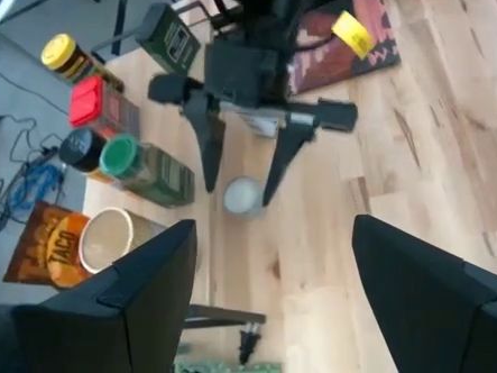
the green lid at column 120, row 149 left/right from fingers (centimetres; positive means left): 12.7
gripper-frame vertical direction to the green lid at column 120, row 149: down
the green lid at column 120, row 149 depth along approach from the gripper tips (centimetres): 23.3
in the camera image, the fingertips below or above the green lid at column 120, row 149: below
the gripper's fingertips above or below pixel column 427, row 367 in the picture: above
